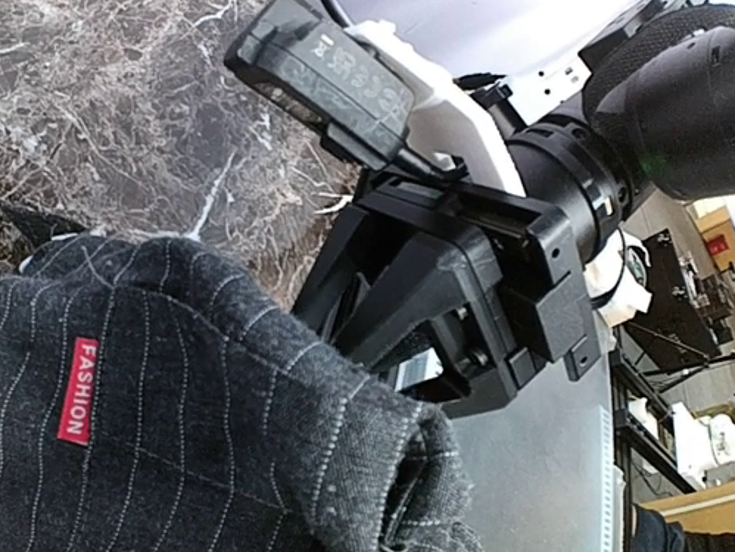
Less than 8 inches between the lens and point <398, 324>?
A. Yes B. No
A
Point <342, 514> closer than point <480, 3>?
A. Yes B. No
A
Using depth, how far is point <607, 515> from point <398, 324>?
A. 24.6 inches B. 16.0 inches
A
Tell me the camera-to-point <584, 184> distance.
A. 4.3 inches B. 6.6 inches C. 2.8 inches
B
